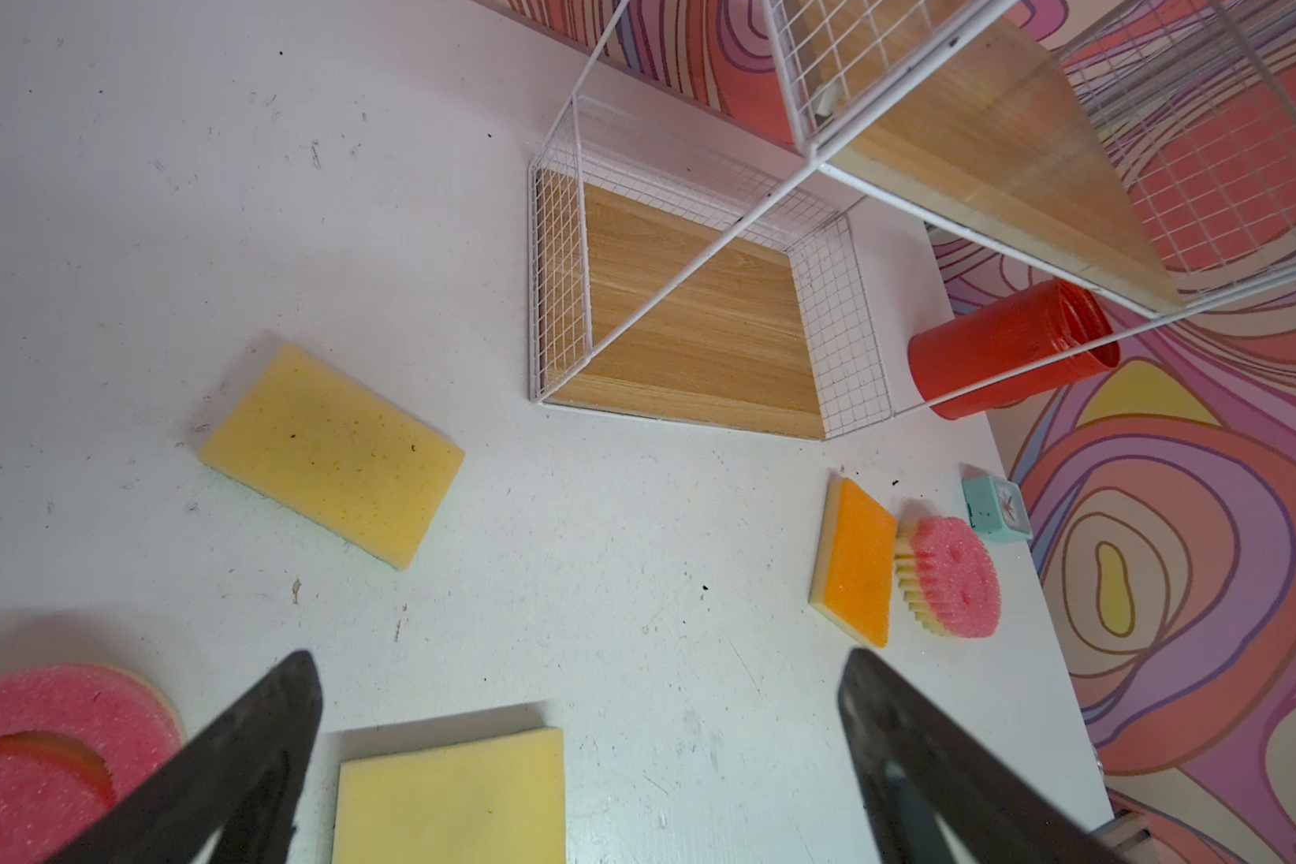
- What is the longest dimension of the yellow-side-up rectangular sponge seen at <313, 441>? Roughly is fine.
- 11 centimeters.
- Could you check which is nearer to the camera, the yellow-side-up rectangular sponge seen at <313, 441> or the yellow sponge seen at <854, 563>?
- The closer one is the yellow-side-up rectangular sponge.
